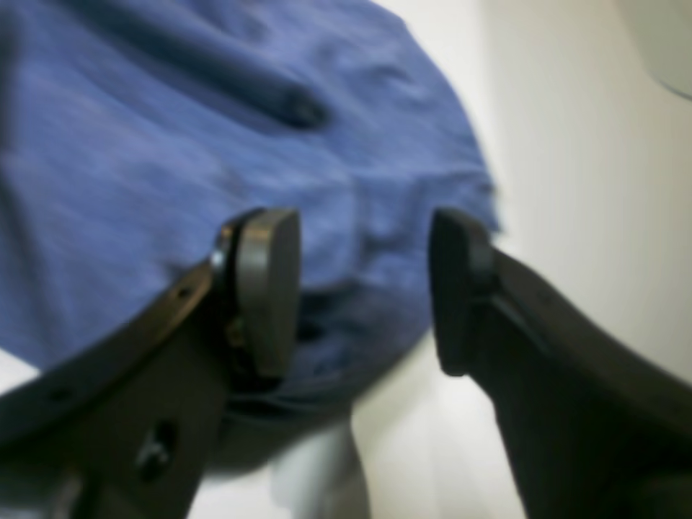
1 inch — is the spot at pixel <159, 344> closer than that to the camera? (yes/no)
No.
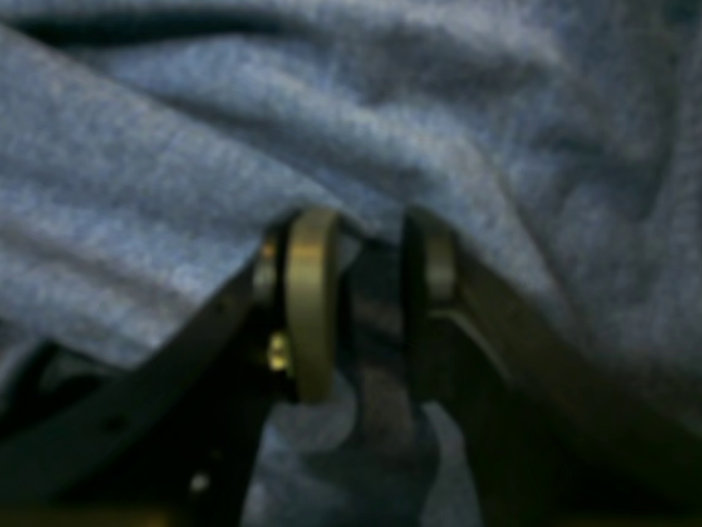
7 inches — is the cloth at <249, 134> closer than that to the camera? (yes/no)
Yes.
